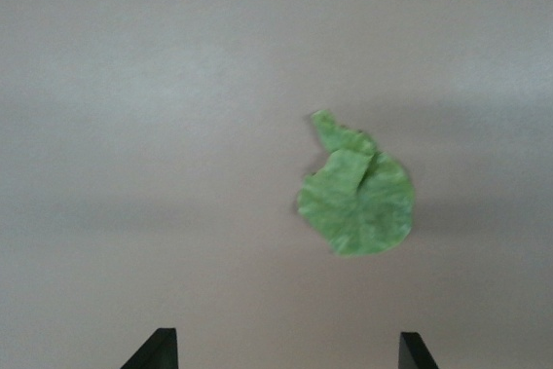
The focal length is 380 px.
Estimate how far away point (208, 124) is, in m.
0.355
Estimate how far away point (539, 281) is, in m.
0.396
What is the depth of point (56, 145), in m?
0.360
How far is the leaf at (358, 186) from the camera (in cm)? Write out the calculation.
Actual size ≈ 12.3 cm
Edges: (346, 255), (368, 136)
Apparent size = √((368 − 346)² + (255 − 136)²) = 121 px
Depth = focal length × actual size / apparent size = 380 × 12.3 / 121 = 38.6 cm
